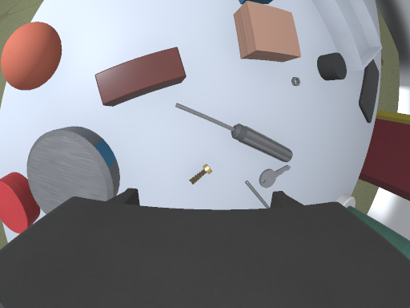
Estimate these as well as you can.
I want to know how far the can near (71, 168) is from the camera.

approx. 10 cm

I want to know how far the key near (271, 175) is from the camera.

approx. 18 cm

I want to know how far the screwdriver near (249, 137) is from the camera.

approx. 15 cm

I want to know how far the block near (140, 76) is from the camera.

approx. 10 cm

